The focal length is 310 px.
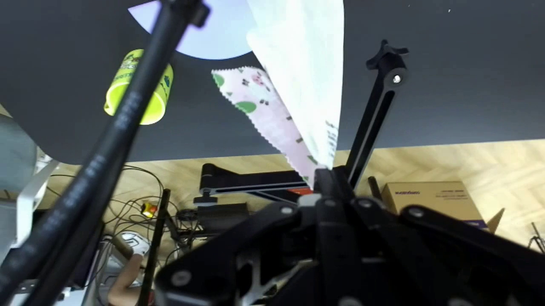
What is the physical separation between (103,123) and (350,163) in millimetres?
510

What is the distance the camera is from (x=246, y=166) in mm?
1972

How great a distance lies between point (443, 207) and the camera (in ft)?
6.765

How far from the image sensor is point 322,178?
0.156 metres

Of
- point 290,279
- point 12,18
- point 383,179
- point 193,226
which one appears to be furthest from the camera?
point 193,226

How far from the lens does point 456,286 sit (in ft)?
0.247

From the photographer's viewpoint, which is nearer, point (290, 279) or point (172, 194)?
point (290, 279)

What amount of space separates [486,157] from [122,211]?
2538mm

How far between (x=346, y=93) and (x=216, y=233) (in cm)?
197.8

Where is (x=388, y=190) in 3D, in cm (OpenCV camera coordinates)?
(79.7, 24.9, 218.3)

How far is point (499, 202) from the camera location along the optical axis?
2486 mm

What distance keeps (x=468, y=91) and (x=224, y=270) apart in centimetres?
69.5

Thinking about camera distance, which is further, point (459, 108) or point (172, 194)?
point (172, 194)

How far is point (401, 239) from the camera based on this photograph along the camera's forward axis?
9.8cm

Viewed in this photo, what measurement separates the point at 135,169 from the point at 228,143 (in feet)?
4.824

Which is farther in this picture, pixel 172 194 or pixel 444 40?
pixel 172 194

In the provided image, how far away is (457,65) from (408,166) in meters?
1.598

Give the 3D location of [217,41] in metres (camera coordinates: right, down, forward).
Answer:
(-0.094, -0.188, 0.518)

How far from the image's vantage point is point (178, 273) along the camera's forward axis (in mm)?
87

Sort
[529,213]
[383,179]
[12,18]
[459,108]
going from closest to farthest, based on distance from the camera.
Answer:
[12,18], [459,108], [383,179], [529,213]

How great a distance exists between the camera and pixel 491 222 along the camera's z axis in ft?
8.269

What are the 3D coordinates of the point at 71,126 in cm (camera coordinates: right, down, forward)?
(-41.8, -5.8, 64.5)

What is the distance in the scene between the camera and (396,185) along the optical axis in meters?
2.188
